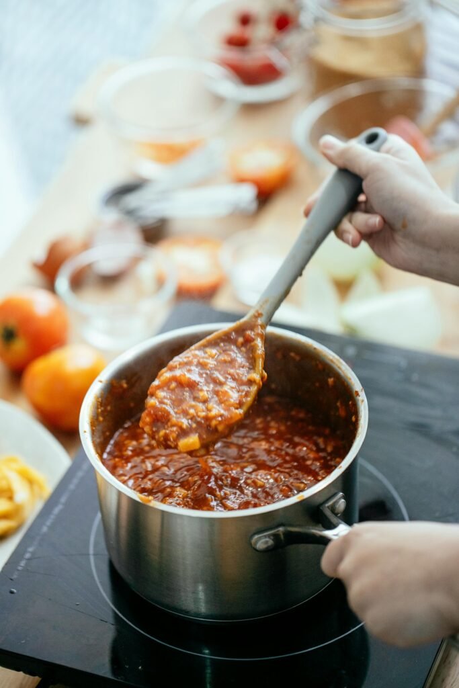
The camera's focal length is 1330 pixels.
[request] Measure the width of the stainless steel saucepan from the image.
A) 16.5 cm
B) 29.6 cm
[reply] A
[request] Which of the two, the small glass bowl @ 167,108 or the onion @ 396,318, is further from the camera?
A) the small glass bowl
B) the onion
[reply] A
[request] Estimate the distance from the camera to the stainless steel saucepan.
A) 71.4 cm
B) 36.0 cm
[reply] A
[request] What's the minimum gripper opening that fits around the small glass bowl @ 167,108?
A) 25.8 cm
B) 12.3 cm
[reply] B
